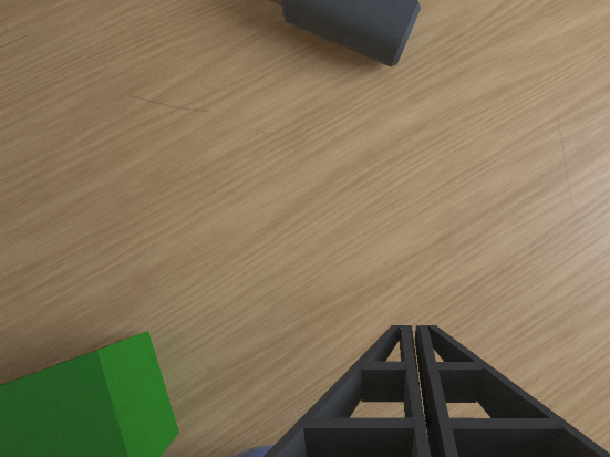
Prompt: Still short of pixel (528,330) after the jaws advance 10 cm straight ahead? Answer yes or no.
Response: no

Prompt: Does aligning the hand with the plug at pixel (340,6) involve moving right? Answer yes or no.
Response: no

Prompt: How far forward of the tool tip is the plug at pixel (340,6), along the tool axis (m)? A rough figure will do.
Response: 0.11 m ahead.

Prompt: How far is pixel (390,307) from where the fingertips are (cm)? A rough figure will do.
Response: My estimate: 8 cm.

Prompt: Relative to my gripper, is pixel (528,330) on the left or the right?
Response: Right!

